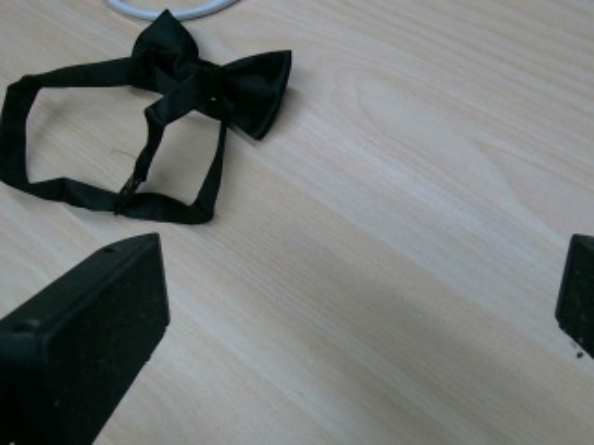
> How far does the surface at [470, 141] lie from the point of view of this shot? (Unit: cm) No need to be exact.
20 centimeters
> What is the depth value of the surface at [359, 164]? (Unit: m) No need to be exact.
0.20 meters
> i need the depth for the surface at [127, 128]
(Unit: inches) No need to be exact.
9 inches
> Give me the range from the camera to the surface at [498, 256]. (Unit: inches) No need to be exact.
7 inches
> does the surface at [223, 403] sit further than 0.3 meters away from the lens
No
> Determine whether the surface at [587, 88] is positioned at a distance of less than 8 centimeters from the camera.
No
